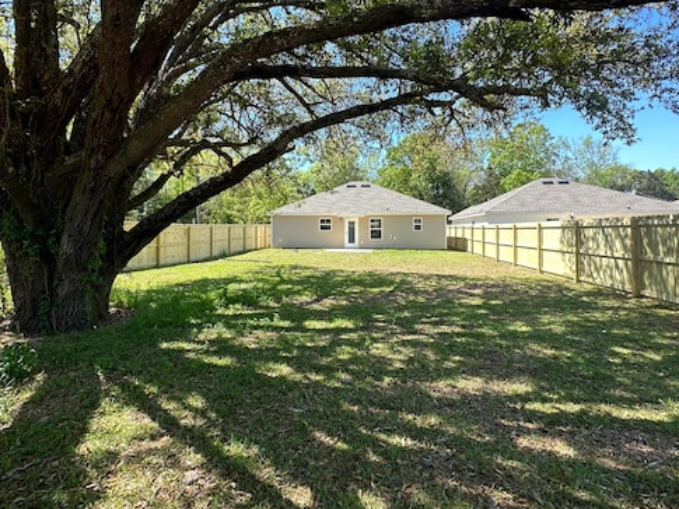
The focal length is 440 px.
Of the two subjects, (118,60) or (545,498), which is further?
(118,60)

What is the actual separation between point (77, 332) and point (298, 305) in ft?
11.4

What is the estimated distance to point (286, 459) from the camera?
272cm

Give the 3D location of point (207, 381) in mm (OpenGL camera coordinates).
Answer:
(-1166, -1109, -3947)

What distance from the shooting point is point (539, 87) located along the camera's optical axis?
617 centimetres

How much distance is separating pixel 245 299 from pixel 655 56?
7.47 meters

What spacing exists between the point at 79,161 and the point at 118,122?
109 centimetres

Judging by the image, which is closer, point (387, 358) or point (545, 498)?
point (545, 498)

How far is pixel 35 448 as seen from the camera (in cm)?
281

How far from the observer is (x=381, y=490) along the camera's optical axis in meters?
2.45

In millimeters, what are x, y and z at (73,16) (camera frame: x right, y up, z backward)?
(-3600, 3231, -5660)

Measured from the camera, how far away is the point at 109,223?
241 inches

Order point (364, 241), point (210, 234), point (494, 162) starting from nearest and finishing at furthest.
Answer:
point (210, 234)
point (364, 241)
point (494, 162)

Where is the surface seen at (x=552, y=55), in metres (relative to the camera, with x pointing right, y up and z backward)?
(2.35, 2.21, -4.81)

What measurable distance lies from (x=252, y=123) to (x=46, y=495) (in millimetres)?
8524

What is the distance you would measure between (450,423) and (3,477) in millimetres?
2773

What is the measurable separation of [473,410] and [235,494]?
75.0 inches

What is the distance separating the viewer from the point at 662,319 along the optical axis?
6.87 m

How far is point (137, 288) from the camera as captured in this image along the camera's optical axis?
31.4ft

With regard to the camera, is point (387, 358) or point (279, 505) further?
point (387, 358)

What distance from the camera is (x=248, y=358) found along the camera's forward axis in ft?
15.2

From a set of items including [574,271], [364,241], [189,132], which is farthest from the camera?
[364,241]

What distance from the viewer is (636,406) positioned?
11.9ft
